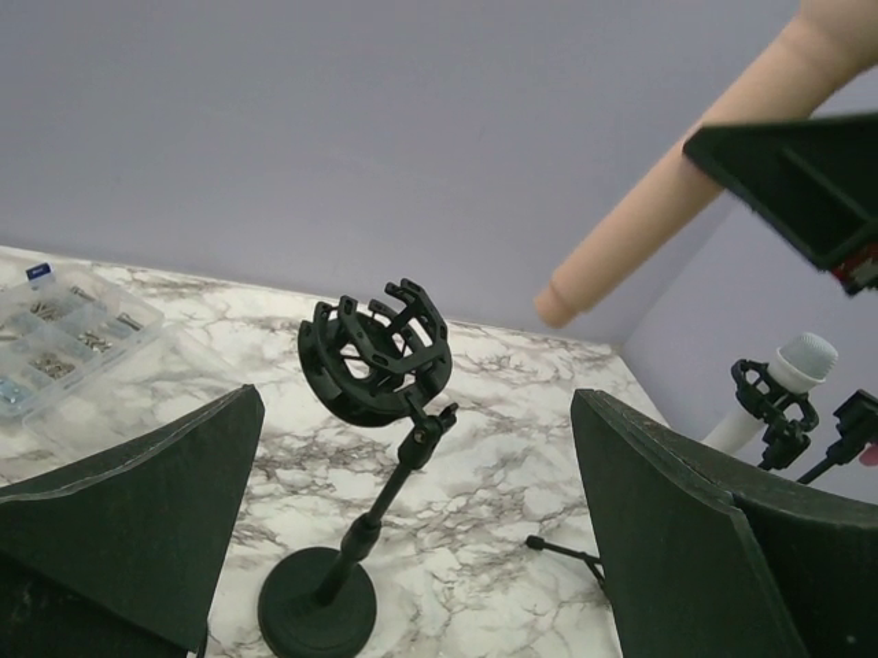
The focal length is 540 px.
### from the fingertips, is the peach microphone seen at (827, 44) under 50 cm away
yes

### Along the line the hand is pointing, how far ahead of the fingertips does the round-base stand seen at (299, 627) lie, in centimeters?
About 2.2 cm.

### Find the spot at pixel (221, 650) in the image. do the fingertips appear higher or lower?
The fingertips are higher in the image.

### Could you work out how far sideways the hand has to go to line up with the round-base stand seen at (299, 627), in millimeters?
Roughly 118 mm left.

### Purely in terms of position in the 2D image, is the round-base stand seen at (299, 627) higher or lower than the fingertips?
The round-base stand seen at (299, 627) is lower in the 2D image.

